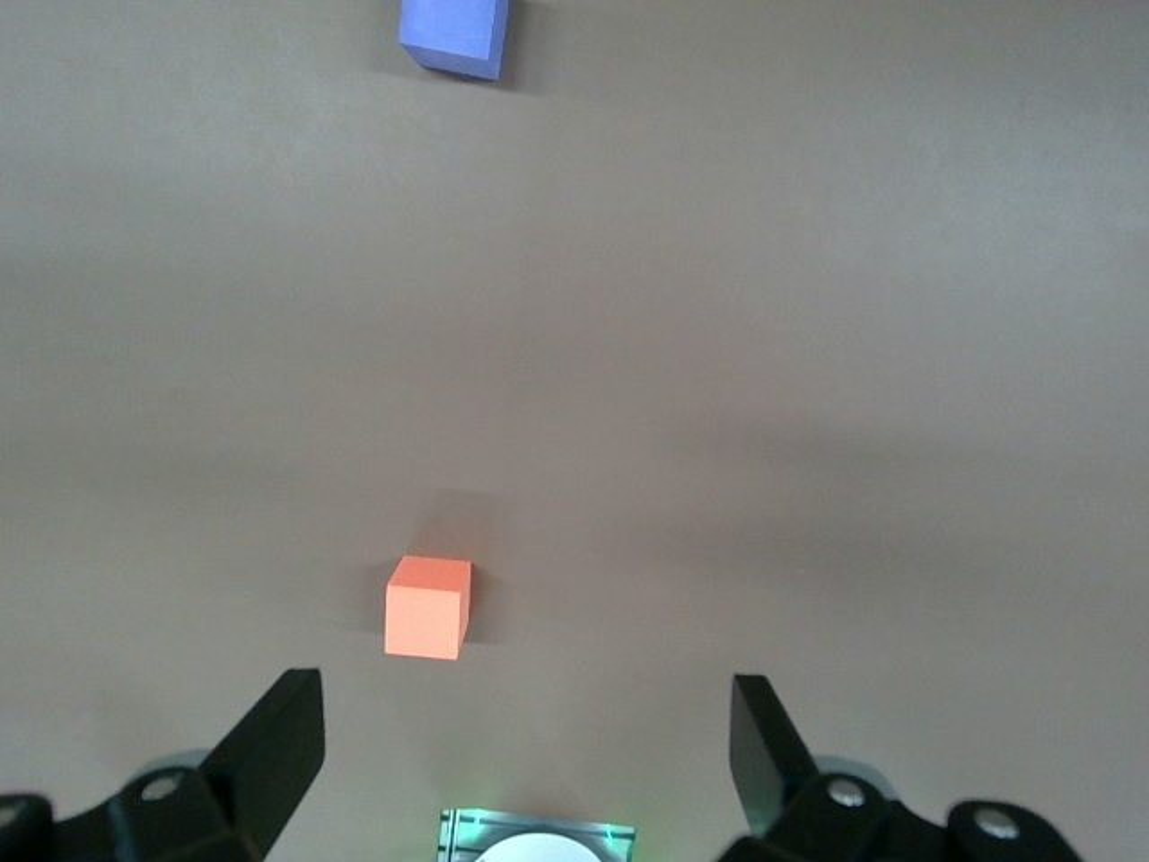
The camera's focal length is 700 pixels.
Does the orange block at [428, 588] measure narrower than 15 cm? -> yes
Measured from the blue block at [449, 35], is the orange block at [428, 588] up or down in the camera frame? -> down
